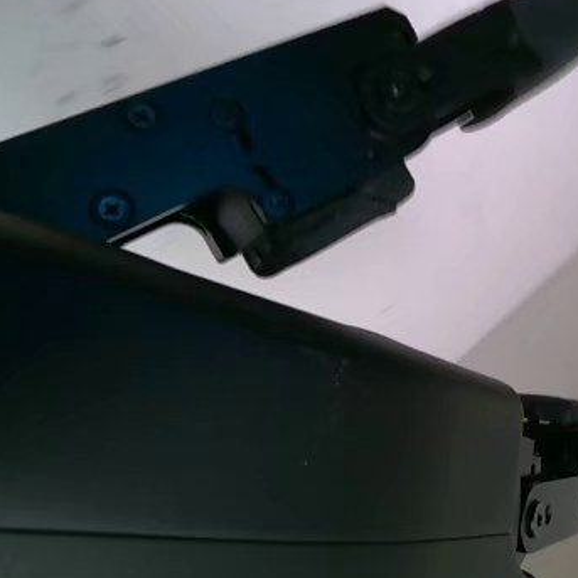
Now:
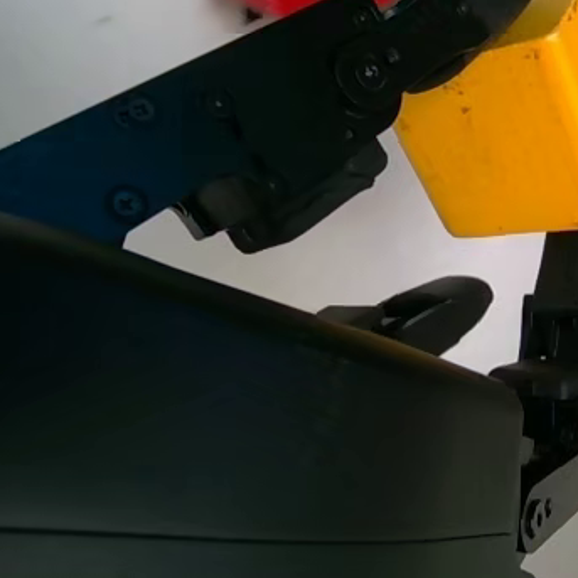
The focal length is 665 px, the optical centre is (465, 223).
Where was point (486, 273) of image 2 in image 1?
hidden
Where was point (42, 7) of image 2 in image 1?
out of view
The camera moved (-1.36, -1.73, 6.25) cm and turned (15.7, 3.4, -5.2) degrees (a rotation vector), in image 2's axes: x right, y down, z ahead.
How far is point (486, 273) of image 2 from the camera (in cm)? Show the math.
In image 1: hidden, so can't triangulate
Depth ≈ 43.6 cm
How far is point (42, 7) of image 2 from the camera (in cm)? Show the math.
In image 1: out of view, so can't triangulate
Depth ≈ 19.2 cm
